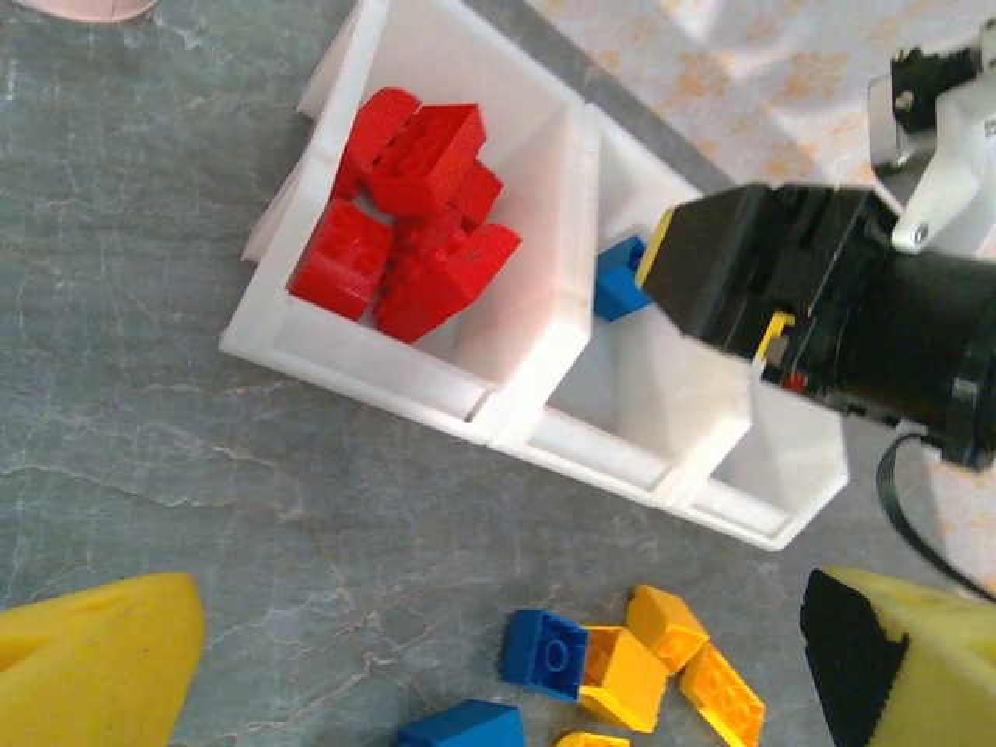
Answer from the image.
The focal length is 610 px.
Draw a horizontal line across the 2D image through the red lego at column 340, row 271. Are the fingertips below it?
Yes.
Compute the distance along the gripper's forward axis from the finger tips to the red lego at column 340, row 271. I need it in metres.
0.19 metres more.
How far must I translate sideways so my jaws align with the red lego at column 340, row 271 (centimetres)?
Best guess: 7 centimetres left.
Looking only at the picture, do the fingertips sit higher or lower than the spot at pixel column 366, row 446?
In the picture, the fingertips appear lower than the spot at pixel column 366, row 446.
